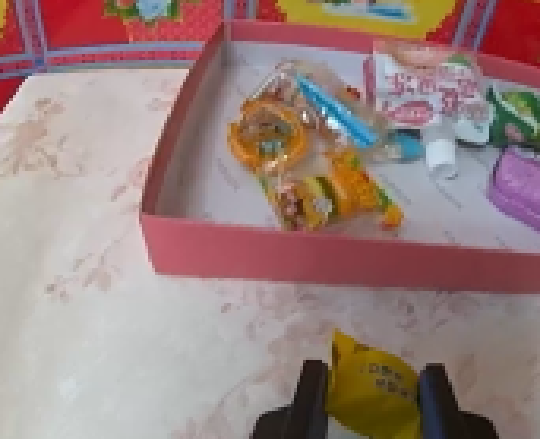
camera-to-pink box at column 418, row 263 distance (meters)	0.157
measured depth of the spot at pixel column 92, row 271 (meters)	0.175
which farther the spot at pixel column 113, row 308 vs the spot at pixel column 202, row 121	spot at pixel column 202, row 121
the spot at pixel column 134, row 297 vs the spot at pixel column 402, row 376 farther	spot at pixel column 134, row 297
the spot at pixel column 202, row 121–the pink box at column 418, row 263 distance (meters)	0.137
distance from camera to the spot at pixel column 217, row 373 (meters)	0.148
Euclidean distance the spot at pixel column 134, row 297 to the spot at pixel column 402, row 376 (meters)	0.105
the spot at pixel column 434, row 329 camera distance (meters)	0.161
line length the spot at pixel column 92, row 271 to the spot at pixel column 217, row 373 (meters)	0.069
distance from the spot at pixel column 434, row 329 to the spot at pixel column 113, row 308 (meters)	0.124
